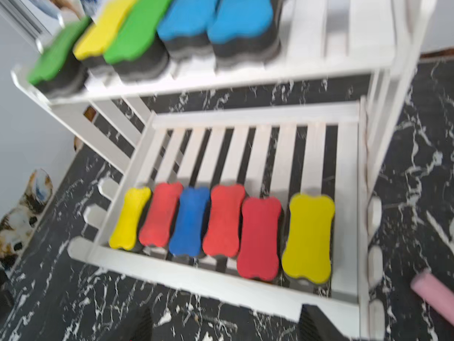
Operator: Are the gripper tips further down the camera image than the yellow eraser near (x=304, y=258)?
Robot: Yes
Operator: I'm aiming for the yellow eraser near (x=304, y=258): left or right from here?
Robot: Right
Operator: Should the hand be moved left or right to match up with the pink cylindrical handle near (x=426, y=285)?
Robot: Right
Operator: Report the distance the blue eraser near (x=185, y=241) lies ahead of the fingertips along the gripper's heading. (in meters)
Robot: About 0.135m
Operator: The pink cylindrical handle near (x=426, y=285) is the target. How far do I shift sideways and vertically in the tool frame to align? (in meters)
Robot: 0.213m to the right and 0.133m down
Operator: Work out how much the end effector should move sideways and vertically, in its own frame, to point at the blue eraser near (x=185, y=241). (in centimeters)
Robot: 4.6cm to the left and 7.9cm down
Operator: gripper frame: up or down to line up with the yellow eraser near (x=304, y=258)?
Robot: Down
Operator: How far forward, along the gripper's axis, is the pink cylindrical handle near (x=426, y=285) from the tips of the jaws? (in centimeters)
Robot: About 13.4cm
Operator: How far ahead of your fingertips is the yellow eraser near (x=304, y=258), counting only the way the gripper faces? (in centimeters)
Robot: About 9.6cm
